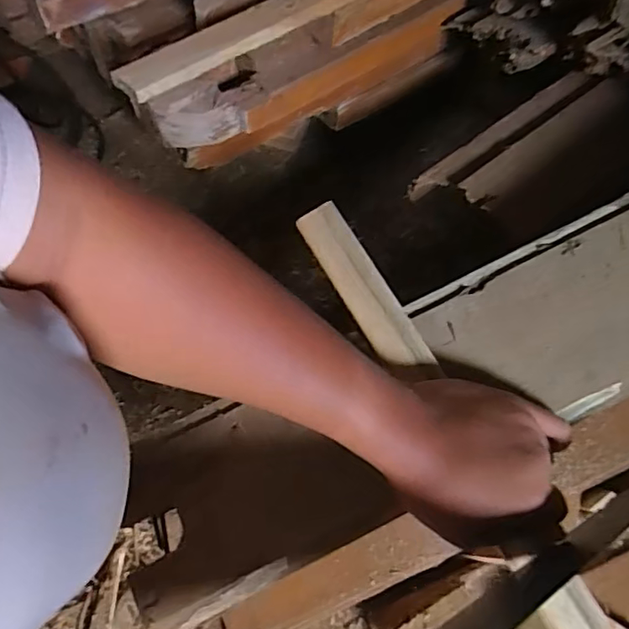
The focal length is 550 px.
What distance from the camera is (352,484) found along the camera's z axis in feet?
1.29

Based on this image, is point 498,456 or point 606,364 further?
point 606,364

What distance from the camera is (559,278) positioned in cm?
42.3

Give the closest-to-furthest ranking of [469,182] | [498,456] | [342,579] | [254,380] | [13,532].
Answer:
[13,532], [254,380], [498,456], [342,579], [469,182]

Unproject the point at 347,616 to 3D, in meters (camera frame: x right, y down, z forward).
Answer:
(0.030, 0.279, 0.504)

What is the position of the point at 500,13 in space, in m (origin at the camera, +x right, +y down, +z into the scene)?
(0.210, -0.338, 0.622)

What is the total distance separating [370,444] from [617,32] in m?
0.48

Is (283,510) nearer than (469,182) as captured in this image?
Yes

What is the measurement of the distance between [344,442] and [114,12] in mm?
505

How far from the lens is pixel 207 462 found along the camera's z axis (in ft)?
1.34

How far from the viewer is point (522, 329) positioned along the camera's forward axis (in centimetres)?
41.4

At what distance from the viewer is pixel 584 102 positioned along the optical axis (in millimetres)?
571

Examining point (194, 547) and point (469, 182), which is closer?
point (194, 547)

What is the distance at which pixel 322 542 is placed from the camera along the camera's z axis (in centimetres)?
38.5

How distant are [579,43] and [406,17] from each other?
19.0cm

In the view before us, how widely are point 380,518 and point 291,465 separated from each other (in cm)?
7.3

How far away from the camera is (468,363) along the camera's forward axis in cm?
40.7

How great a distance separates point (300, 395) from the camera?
0.32m

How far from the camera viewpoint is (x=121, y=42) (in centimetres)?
59.8

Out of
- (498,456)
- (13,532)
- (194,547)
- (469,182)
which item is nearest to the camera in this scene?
(13,532)

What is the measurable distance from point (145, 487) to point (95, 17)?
467 mm

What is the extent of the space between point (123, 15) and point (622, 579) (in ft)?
2.31

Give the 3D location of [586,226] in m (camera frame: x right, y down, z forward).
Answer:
(0.215, -0.069, 0.433)
